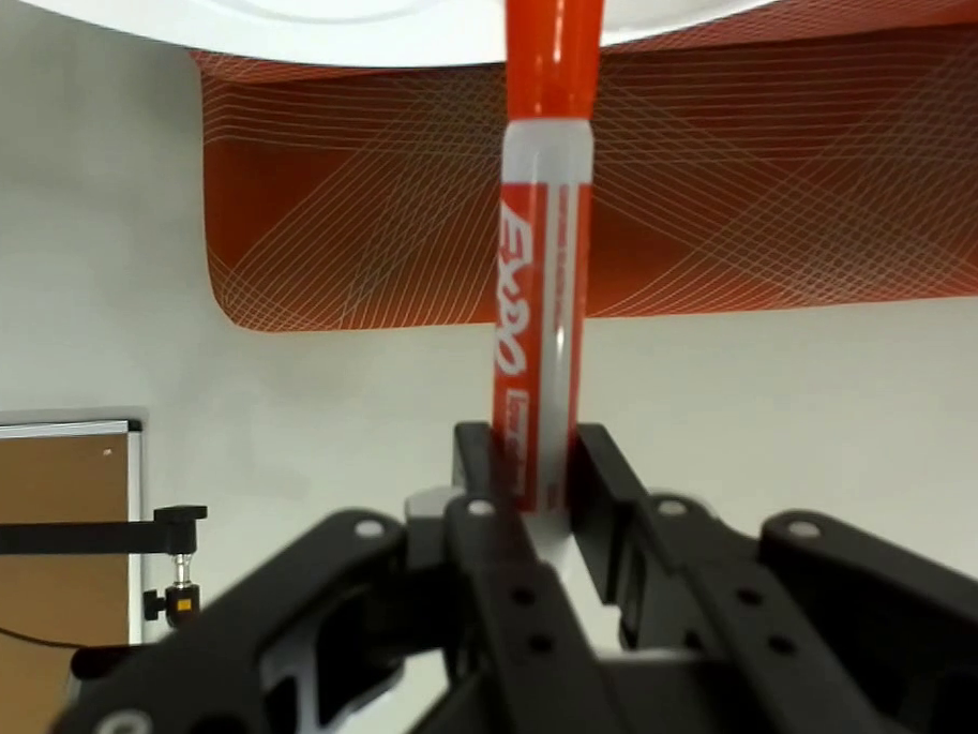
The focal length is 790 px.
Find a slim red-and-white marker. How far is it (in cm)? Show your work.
Pixel: (547, 335)
Opposite edges: (498, 254), (586, 257)
Apparent span = sqrt((586 - 498)^2 + (257 - 254)^2) = 88 px
Physical span: about 1.7 cm
Depth = focal length * physical span / apparent span = 790 * 1.7 / 88 = 15.3 cm
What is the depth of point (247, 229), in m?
1.117
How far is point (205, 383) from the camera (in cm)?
125.6
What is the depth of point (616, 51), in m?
1.051
